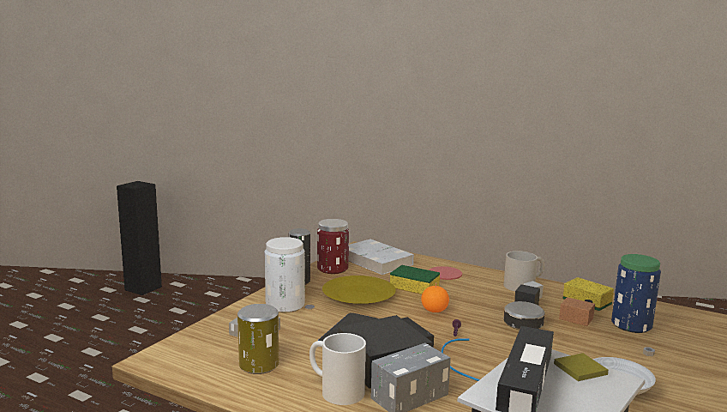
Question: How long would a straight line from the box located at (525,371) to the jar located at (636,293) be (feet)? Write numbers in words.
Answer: two feet

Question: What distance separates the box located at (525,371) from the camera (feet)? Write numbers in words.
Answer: three feet

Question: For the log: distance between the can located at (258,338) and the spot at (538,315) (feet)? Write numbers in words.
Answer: two feet

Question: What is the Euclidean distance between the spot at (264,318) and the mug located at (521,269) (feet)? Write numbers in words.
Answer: two feet

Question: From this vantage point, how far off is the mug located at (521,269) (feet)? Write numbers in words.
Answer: five feet

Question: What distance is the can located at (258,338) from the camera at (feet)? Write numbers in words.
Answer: four feet

